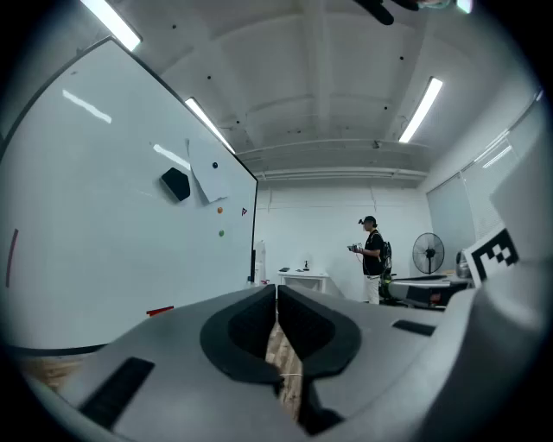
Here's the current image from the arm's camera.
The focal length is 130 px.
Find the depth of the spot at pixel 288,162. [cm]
Approximately 313.5 centimetres.
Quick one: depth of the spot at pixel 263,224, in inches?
Approximately 126.2 inches.
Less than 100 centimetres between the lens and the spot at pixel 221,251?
Yes.
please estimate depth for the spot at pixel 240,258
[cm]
Approximately 81.6 centimetres.
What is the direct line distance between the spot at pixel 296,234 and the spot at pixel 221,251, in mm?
Approximately 2412 millimetres.
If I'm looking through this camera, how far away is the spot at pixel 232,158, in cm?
Approximately 76.5 centimetres.
